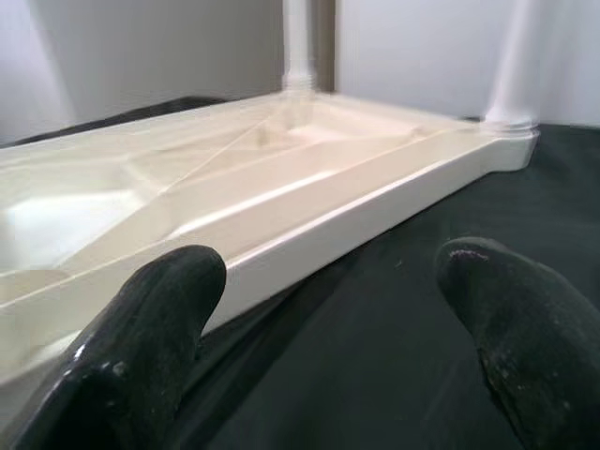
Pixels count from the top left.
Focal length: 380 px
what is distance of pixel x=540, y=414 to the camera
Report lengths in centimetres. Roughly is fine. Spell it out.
six centimetres
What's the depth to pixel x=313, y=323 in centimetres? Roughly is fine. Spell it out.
nineteen centimetres
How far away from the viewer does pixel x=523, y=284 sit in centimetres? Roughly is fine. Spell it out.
seven centimetres
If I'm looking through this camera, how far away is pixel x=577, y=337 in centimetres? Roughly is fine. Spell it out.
six centimetres
